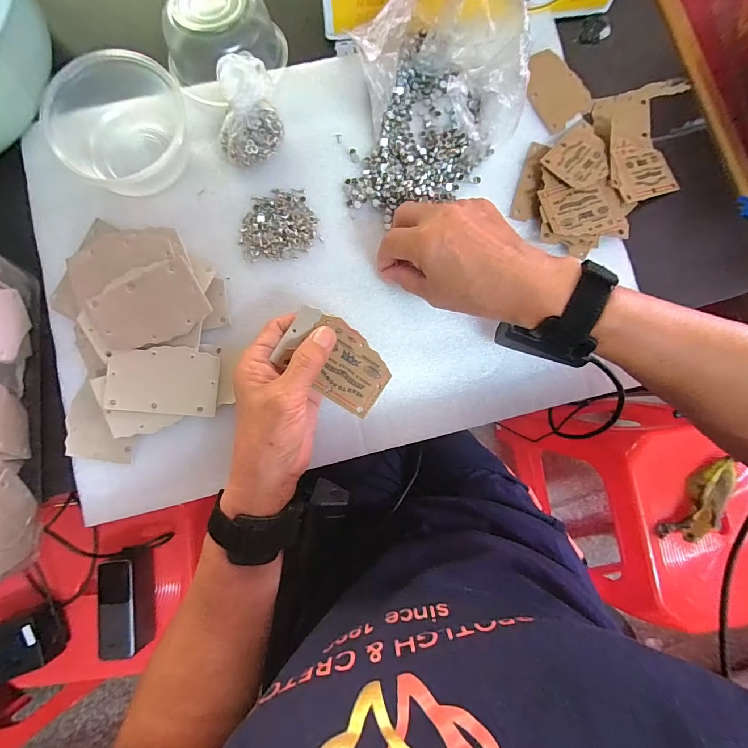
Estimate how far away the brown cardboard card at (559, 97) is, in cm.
36.2
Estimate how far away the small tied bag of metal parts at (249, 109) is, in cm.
32.4
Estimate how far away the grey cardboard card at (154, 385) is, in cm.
31.0
